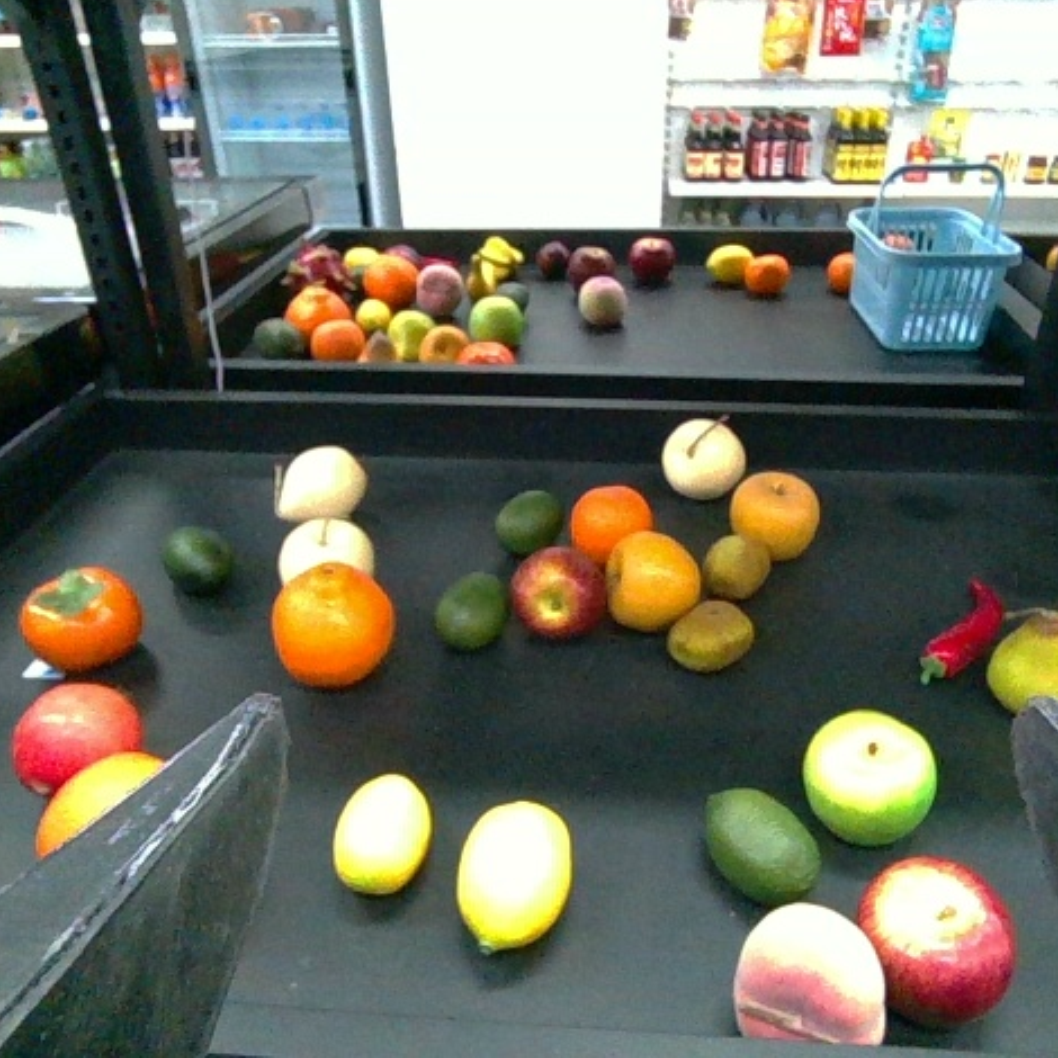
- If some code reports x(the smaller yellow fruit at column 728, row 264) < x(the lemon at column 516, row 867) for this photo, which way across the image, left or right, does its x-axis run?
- Left
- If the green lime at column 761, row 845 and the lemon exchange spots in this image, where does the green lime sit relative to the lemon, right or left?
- Left
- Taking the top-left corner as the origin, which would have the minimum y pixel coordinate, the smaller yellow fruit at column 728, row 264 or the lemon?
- The smaller yellow fruit
